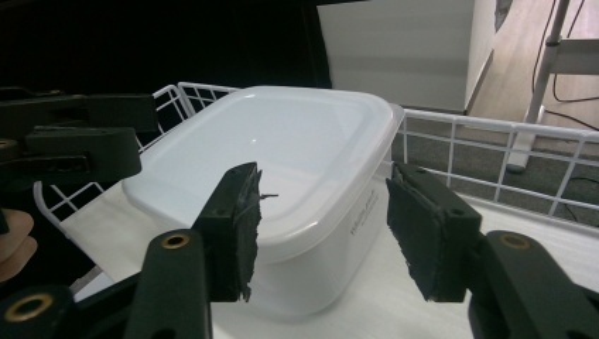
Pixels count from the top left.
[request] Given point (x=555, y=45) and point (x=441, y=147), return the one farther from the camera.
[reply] point (x=441, y=147)
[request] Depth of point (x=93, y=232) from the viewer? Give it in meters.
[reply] 0.24
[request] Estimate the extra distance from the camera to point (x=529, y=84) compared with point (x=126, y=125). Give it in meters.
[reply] 1.51
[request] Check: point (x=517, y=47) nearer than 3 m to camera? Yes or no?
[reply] Yes
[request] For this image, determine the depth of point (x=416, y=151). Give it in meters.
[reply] 1.53
